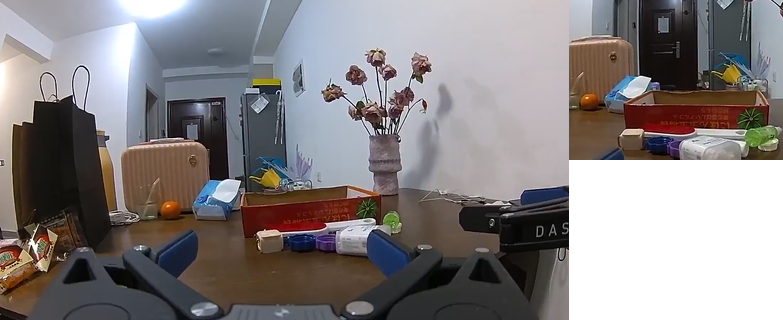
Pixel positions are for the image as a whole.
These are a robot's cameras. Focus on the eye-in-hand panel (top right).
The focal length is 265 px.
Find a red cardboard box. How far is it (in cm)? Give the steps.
Position in the image: (696, 114)
Edge pixels: (623, 112), (769, 111)
Size in the image = √((769 - 623)² + (112 - 111)²) = 146 px
True size ≈ 32.5 cm
Depth = focal length × true size / size in the image = 265 × 32.5 / 146 = 59.0 cm
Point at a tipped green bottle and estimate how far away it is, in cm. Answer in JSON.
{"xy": [760, 135], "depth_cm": 44.7}
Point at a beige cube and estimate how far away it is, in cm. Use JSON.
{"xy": [631, 139], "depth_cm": 48.2}
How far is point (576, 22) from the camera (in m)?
2.875
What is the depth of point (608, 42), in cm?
87.2
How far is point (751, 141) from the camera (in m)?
0.442
